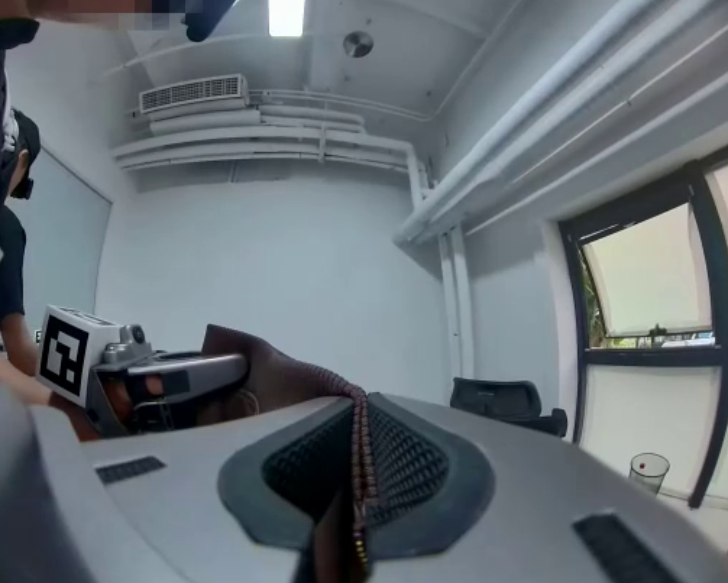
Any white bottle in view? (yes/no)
no

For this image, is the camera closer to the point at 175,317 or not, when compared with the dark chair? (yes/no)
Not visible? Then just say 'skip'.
no

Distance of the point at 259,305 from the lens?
1.74 m

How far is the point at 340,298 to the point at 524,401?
1.54 m

